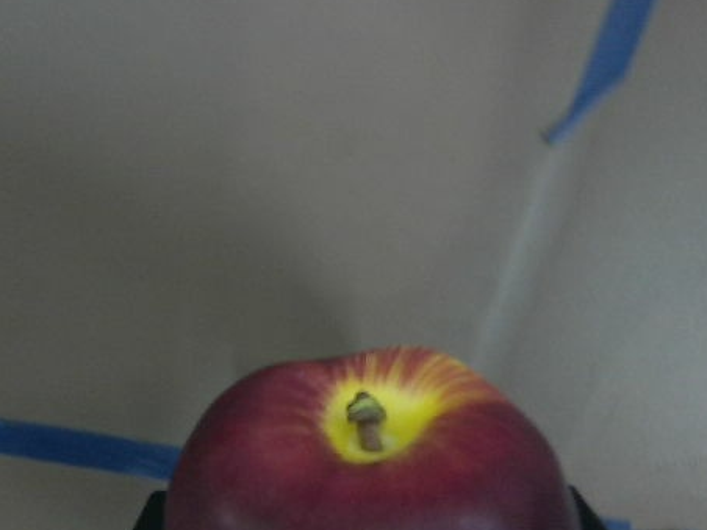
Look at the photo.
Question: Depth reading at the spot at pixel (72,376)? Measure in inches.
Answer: 6.8 inches

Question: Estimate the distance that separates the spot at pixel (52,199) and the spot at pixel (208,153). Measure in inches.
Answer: 1.4 inches

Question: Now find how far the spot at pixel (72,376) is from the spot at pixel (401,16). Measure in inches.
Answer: 4.4 inches

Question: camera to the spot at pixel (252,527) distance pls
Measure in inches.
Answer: 4.8 inches

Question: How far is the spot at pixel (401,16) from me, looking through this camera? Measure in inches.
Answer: 6.1 inches

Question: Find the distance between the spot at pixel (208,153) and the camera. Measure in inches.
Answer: 6.2 inches

